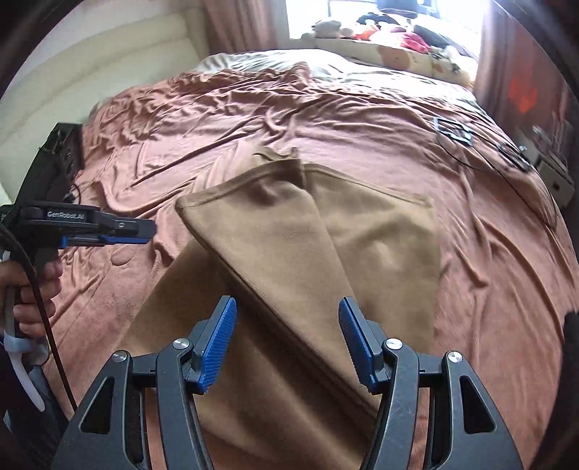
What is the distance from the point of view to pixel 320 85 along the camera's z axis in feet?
1.990

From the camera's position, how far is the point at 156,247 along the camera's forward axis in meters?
0.258

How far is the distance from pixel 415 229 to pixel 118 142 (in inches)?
35.40

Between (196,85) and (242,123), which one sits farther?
(196,85)

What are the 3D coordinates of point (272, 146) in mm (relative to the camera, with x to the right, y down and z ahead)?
(-28, -196, 410)

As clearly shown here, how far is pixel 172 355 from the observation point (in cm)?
6.8

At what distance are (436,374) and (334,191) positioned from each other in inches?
10.09

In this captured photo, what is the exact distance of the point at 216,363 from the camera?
0.081m

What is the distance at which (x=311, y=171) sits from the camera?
0.991ft

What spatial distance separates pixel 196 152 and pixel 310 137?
0.237 metres

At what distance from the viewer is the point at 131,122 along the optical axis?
620 mm

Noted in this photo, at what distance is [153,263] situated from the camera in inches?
9.84

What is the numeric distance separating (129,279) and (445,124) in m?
0.698

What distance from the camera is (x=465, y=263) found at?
0.206 m

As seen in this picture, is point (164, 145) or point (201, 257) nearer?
point (201, 257)

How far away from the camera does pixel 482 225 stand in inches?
9.09

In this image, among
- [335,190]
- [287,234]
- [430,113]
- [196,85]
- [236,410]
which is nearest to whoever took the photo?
[236,410]

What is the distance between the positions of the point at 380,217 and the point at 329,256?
0.103 metres

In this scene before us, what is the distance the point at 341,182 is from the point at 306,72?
1.892ft

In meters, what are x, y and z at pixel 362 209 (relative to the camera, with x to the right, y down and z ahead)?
(0.090, -0.047, 0.265)

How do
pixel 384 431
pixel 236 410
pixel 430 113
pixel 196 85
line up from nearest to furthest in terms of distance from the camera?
pixel 384 431 < pixel 236 410 < pixel 430 113 < pixel 196 85

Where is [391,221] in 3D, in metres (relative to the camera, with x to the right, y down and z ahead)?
(0.120, -0.032, 0.247)

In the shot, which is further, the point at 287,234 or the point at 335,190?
the point at 335,190
